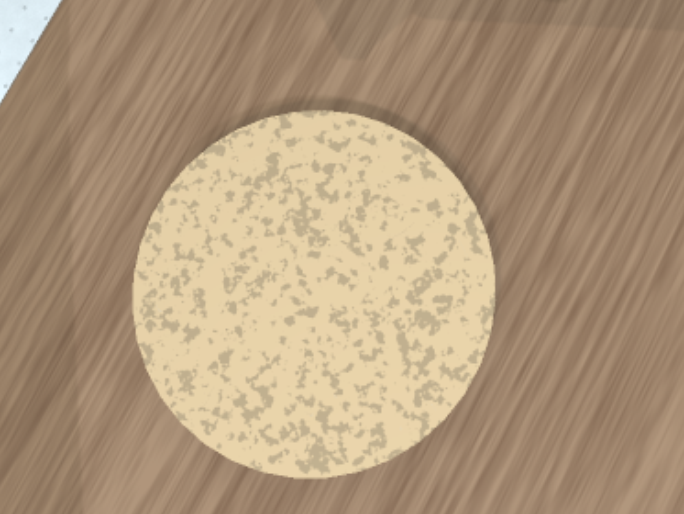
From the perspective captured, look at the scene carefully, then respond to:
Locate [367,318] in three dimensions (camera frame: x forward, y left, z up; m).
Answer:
(0.204, -0.006, -0.015)

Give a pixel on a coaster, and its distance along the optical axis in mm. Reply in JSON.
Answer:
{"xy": [314, 294], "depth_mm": 206}

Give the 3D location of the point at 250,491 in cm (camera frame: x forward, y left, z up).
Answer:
(20.7, 2.2, -5.7)

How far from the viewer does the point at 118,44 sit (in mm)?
227

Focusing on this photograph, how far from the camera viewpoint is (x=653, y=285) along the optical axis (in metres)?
0.198

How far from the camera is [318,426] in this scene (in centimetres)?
20.2

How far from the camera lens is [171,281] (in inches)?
8.35

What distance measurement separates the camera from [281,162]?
21.2cm

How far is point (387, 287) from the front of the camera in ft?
0.669

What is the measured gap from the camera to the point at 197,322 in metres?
0.210

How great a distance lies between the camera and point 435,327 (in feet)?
0.659
